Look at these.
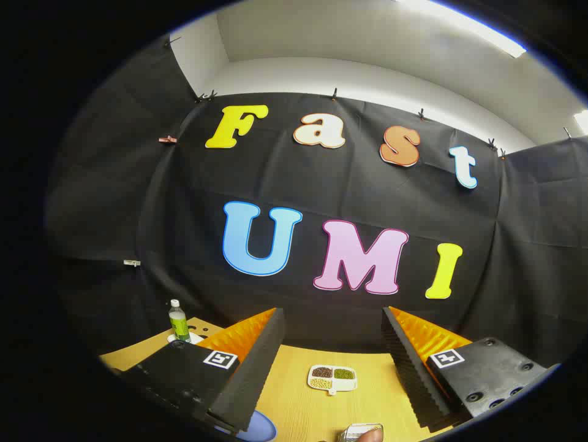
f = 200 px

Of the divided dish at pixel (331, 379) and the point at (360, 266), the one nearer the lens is the divided dish at pixel (331, 379).
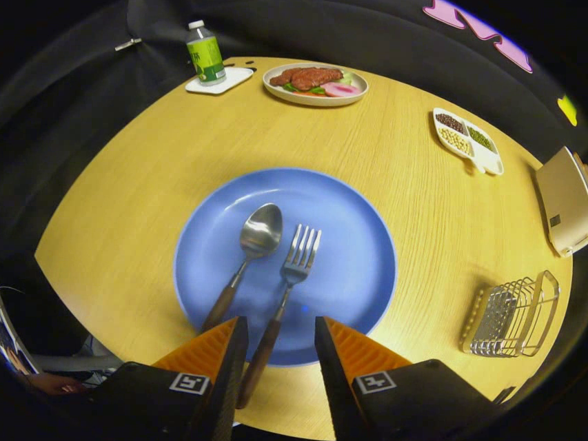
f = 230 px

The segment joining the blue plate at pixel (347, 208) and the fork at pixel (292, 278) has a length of 10.2 cm.
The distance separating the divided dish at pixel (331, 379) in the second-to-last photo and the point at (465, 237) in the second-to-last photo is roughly 87.9 cm.
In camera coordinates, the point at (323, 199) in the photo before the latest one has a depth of 77.6 cm.
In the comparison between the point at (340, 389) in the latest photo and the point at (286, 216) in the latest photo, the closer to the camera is the point at (340, 389) in the latest photo.
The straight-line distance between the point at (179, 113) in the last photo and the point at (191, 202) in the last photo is 26.8 cm.
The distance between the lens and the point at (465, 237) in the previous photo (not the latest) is 66.9 cm.
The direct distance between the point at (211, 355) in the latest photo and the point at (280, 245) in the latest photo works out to 15.0 cm.
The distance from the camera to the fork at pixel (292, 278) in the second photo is 20.8 cm.
